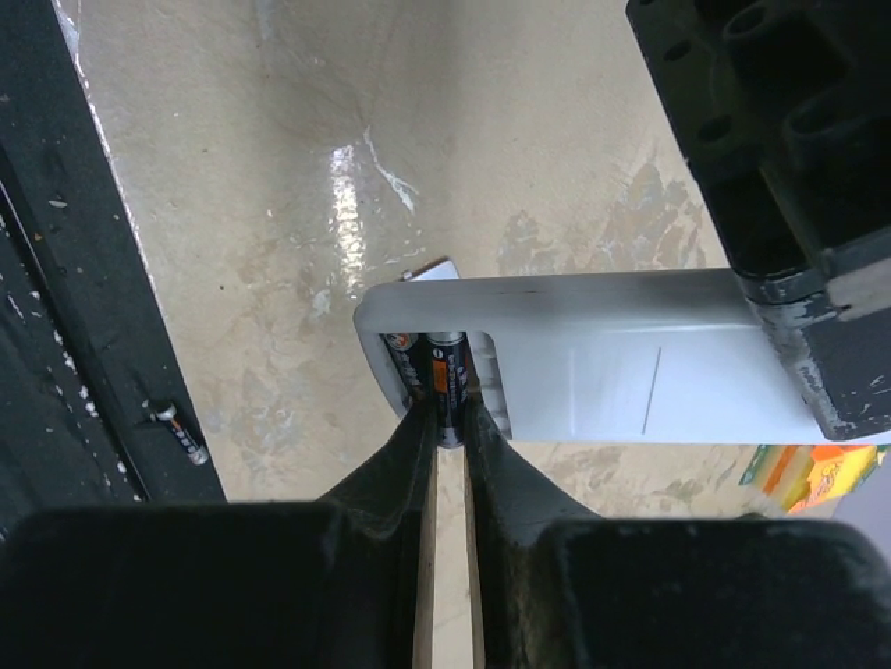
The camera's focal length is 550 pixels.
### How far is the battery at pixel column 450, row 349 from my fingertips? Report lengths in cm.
3.0 cm

